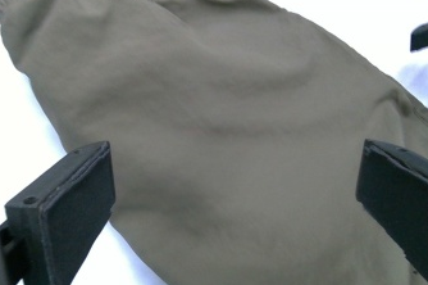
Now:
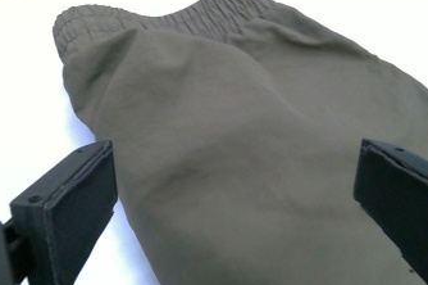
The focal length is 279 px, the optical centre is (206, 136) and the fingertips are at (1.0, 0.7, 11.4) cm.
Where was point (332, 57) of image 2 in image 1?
[246, 12]
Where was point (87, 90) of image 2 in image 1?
[23, 44]
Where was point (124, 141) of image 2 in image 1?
[54, 76]
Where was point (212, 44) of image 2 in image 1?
out of view
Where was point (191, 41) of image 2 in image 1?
out of view
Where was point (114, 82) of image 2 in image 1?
[43, 31]
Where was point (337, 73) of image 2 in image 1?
[250, 24]
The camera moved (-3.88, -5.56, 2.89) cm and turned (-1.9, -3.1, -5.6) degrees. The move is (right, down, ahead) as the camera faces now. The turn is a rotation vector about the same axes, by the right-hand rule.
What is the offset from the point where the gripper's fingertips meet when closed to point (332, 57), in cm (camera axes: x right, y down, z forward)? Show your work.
In image 1: (246, 12)
Lens distortion: small
Corrected for the turn = (246, 12) rotated by (1.9, 3.1, 5.6) degrees = (275, 5)
Shift in x = 275 - 332 = -57 px
Pixels from centre = 275 - 206 = 69 px
Depth = (focal length · move right - pixels from centre · move ahead) / shift = (279 · (-3.88) - 69 · 2.89) / (-57) = (-1082.52 - 199.41) / (-57) = -1281.93 / (-57) = 22.5 cm
Right of the camera = (x - centre x) · depth / focal length = (332 - 206) · 22.5 / 279 = 10.2 cm
Down from the camera = (y - centre y) · depth / focal length = (57 - 136) · 22.5 / 279 = -6.4 cm
Offset = (right, down, depth) - fingertips = (10.2, -6.4, 22.5) - (1.0, 0.7, 11.4) = (9.2, -7.1, 11.1) cm
Between the fingers? no
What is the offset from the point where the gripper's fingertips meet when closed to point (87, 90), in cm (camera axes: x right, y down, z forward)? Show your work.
In image 1: (23, 44)
Lens distortion: small
Corrected for the turn = (23, 44) rotated by (1.9, 3.1, 5.6) degrees = (52, 20)
Shift in y = 20 - 90 = -70 px
Pixels from centre = 20 - 136 = -116 px
Depth = (focal length · move down - pixels from centre · move ahead) / shift = (279 · (-5.56) - (-116) · 2.89) / (-70) = (-1551.24 - (-335.24)) / (-70) = -1216 / (-70) = 17.4 cm
Right of the camera = (x - centre x) · depth / focal length = (87 - 206) · 17.4 / 279 = -7.4 cm
Down from the camera = (y - centre y) · depth / focal length = (90 - 136) · 17.4 / 279 = -2.9 cm
Offset = (right, down, depth) - fingertips = (-7.4, -2.9, 17.4) - (1.0, 0.7, 11.4) = (-8.4, -3.6, 6.0) cm
Between the fingers? no
